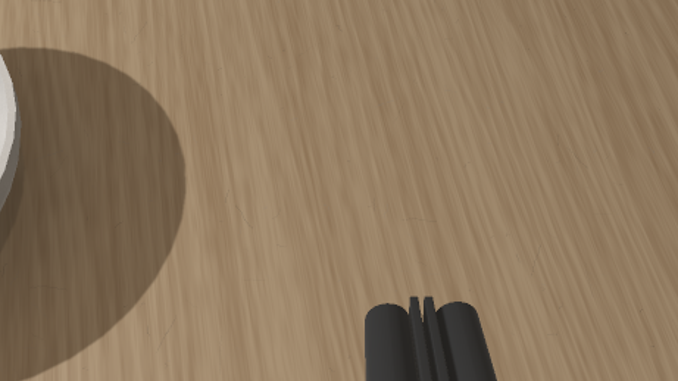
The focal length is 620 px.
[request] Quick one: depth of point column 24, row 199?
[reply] Point column 24, row 199 sits about 10.9 in away.
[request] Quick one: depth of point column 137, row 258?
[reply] Point column 137, row 258 sits about 10.5 in away.
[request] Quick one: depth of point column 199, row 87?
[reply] Point column 199, row 87 sits about 12.1 in away.
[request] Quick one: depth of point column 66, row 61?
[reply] Point column 66, row 61 sits about 12.3 in away.
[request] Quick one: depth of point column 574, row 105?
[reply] Point column 574, row 105 sits about 12.1 in away.
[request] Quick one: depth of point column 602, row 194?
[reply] Point column 602, row 194 sits about 11.2 in away.
